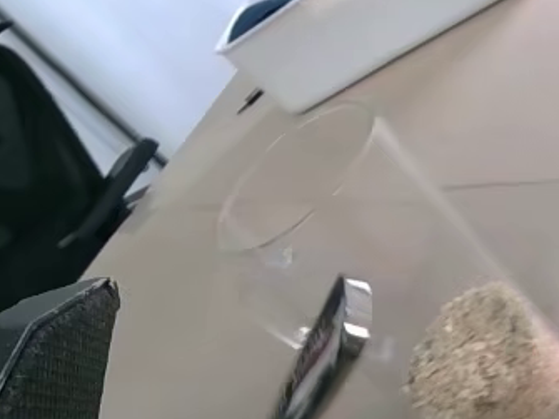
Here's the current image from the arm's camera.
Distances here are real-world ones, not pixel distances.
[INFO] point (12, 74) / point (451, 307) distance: 105.4 centimetres
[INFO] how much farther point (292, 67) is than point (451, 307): 30.1 centimetres
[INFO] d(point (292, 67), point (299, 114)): 5.6 centimetres
